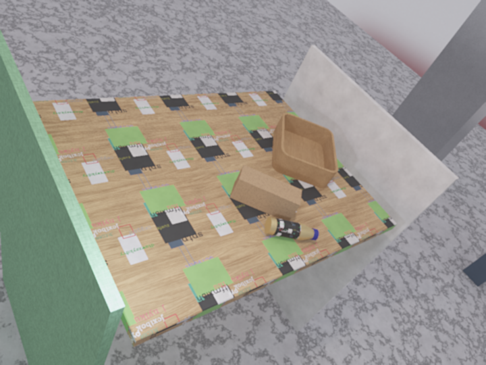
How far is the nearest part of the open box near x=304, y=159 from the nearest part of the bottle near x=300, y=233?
around 8 inches
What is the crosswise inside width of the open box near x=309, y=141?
around 7 inches
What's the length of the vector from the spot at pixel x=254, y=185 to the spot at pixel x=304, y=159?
around 13 inches
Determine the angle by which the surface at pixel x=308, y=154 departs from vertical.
around 90°
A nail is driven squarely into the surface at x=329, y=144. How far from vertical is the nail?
around 89°
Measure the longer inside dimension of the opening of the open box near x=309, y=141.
around 9 inches
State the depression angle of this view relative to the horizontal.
around 40°
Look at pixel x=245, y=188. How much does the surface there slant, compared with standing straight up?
around 0°
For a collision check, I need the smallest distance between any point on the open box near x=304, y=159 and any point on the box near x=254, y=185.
around 5 inches
